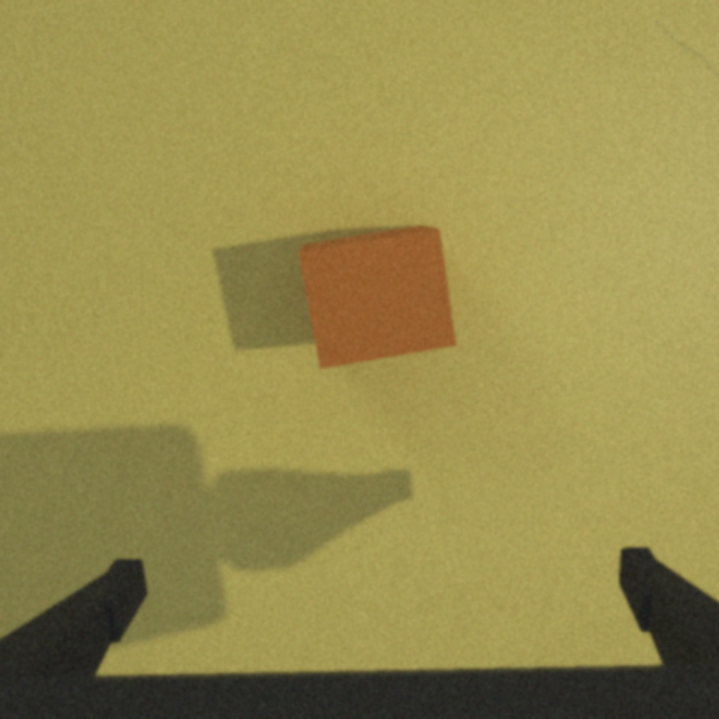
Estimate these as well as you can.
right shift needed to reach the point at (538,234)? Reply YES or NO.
YES
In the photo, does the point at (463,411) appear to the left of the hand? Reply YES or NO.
NO
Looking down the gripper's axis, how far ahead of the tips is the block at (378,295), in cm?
Around 2.7 cm
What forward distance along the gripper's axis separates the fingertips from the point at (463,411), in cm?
Around 5.8 cm
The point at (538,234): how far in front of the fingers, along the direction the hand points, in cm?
Around 6.4 cm
